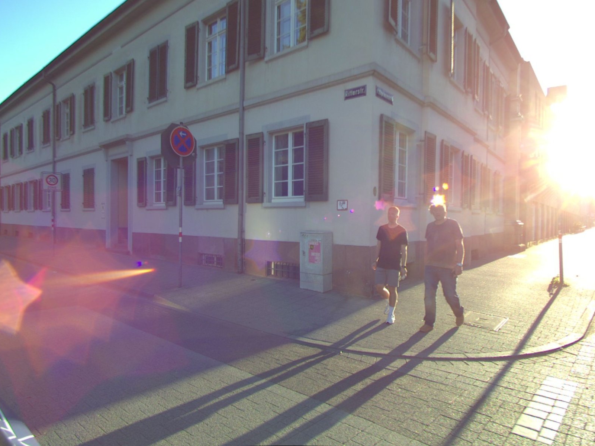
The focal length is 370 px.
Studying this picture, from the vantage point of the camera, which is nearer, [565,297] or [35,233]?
[565,297]

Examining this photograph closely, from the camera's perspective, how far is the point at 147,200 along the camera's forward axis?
40.2 ft

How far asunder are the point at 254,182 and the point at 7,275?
24.1 ft

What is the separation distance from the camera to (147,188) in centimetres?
1225

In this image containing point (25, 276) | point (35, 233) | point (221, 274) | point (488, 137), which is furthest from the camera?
point (35, 233)

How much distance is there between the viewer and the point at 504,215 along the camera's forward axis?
55.7ft

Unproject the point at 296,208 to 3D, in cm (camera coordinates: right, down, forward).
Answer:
(-3, -30, 806)

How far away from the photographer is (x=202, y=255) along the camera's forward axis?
1052cm

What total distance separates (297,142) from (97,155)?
1011 centimetres

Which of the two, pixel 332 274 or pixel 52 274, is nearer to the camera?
pixel 332 274

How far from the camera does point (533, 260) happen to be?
13.2 meters

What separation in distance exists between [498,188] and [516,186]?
2.54 meters

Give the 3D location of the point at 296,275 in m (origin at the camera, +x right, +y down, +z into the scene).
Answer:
(-0.04, 1.14, 8.29)

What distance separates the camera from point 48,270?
1097 centimetres

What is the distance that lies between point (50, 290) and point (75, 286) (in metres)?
0.60

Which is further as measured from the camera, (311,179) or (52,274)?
(52,274)

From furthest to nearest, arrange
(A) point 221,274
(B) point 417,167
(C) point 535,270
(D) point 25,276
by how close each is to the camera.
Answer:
(C) point 535,270
(D) point 25,276
(A) point 221,274
(B) point 417,167

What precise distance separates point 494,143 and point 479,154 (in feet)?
9.94

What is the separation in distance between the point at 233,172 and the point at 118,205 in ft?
24.7

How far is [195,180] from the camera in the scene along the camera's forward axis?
10.5 meters

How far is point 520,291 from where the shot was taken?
7727 millimetres

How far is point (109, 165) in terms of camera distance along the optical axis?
14.2m

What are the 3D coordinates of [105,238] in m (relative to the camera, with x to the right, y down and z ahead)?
(-7.55, 0.60, 14.41)
